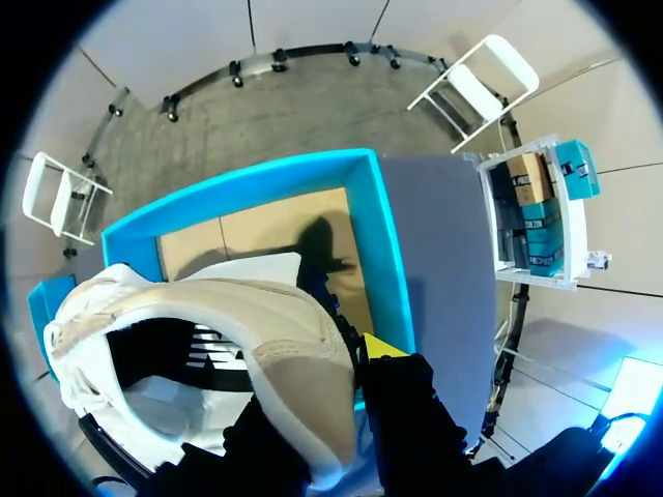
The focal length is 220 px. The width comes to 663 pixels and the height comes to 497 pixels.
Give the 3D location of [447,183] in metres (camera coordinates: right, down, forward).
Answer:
(0.205, -0.145, 0.395)

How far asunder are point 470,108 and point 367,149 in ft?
6.268

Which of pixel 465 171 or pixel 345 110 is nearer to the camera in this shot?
pixel 465 171

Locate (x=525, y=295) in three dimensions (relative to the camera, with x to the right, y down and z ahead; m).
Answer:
(1.514, 0.344, 1.359)

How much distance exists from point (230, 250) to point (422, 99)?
1621 millimetres

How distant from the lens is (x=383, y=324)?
0.307 metres

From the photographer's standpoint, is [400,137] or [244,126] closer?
[244,126]

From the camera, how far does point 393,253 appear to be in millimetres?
224

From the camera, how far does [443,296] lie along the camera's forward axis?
0.400 meters

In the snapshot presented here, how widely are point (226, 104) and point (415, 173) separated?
1.330 meters

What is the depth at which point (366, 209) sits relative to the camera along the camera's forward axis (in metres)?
0.270

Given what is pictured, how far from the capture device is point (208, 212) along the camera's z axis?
0.265 meters

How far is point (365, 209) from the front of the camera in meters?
0.273

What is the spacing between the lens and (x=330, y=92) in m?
1.100

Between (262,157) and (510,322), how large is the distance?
87.70 inches

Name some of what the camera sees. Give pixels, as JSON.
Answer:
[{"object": "lifted shoe", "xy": [206, 343]}]

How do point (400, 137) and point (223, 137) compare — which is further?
point (400, 137)

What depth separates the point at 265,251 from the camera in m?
0.326
